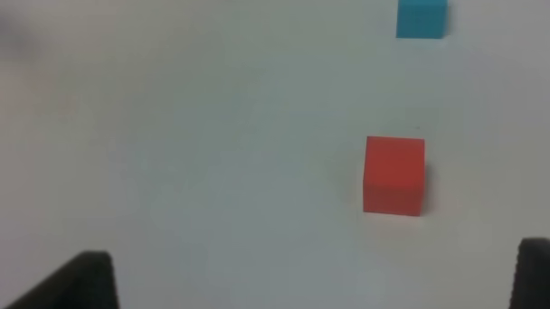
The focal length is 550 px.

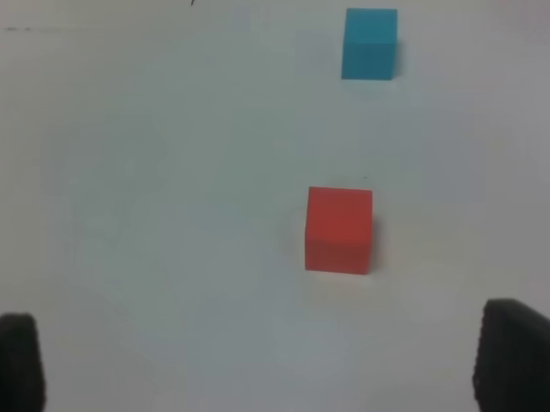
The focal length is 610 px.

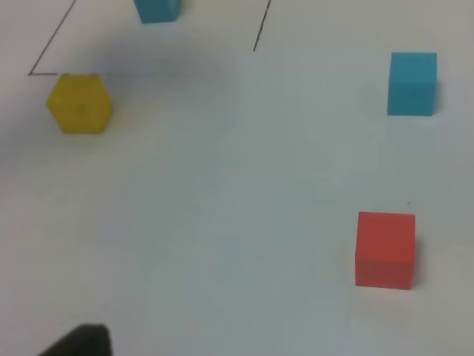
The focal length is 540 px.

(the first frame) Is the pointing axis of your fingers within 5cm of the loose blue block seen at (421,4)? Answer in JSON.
{"answer": false}
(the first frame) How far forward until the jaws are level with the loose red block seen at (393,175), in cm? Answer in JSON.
{"answer_cm": 23.0}
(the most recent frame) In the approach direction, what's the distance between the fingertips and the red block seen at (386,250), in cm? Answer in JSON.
{"answer_cm": 23.0}
